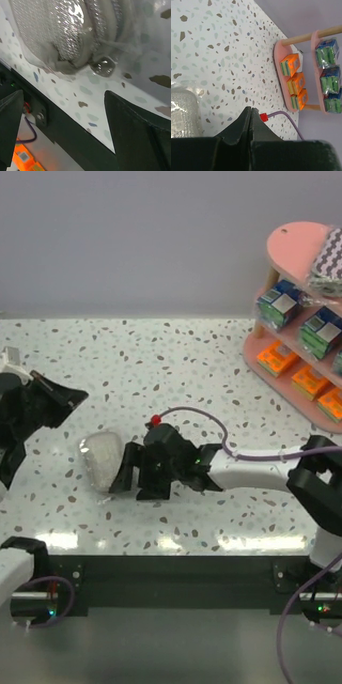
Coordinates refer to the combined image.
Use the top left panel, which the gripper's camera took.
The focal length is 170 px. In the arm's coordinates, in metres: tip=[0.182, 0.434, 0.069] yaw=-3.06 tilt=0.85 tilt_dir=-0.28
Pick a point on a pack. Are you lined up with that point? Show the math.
Pack: pixel (61, 17)
Going straight down, the gripper lands at: (101, 71)
Gap right in the picture ≈ -0.002 m
Gap up in the picture ≈ 0.067 m
Picture right, in the arm's axes = (cos(yaw), sin(yaw)) = (cos(-3.06), sin(-3.06)) = (-0.997, -0.082)
Picture up, in the arm's axes = (-sin(yaw), cos(yaw)) = (0.082, -0.997)
Move = gap right × picture right + gap up × picture up = -0.002 × (-0.997, -0.082) + 0.067 × (0.082, -0.997) = (0.007, -0.067) m
Target = tip + move = (0.182, 0.434) + (0.007, -0.067) = (0.189, 0.367) m
Length of the move = √(0.007² + (-0.067)²) = 0.067 m
Lined up (within 0.02 m)? 0.067 ≥ 0.02, so no
